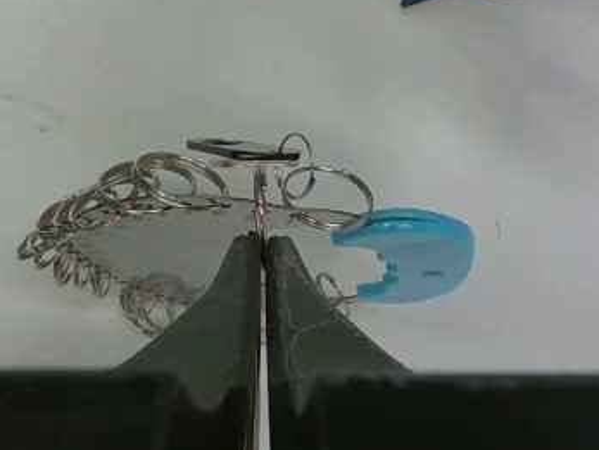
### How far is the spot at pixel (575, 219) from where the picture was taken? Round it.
Around 40 centimetres

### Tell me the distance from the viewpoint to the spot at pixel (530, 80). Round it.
Around 36 centimetres

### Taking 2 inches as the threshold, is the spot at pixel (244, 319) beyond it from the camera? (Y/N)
Y

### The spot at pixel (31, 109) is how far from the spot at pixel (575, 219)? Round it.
Around 30 centimetres

